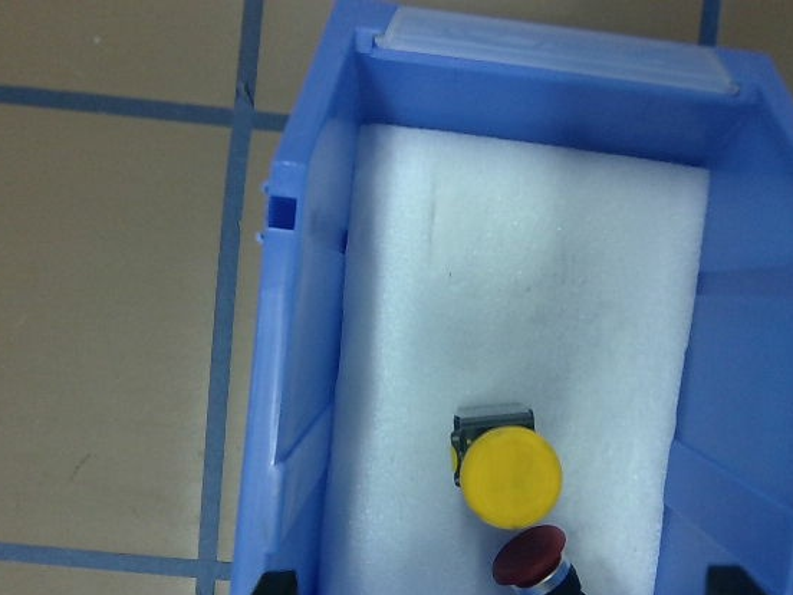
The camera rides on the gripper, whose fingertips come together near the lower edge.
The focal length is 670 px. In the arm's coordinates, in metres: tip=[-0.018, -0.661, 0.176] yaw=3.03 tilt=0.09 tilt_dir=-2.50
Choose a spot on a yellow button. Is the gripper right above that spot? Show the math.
Yellow button: pixel (509, 473)
Where the gripper would land: (464, 487)
Error right in the image ≈ 0.017 m
Error up in the image ≈ 0.005 m
Image right, in the arm's axes = (cos(yaw), sin(yaw)) = (cos(3.03), sin(3.03)) = (-0.994, 0.111)
Image up, in the arm's axes = (-sin(yaw), cos(yaw)) = (-0.111, -0.994)
Move = error right × image right + error up × image up = 0.017 × (-0.994, 0.111) + 0.005 × (-0.111, -0.994) = (-0.017, -0.003) m
New position = tip + move = (-0.018, -0.661) + (-0.017, -0.003) = (-0.035, -0.664) m
Length of the move = √((-0.017)² + (-0.003)²) = 0.017 m
Lined up (within 0.02 m)? 0.017 < 0.02, so yes
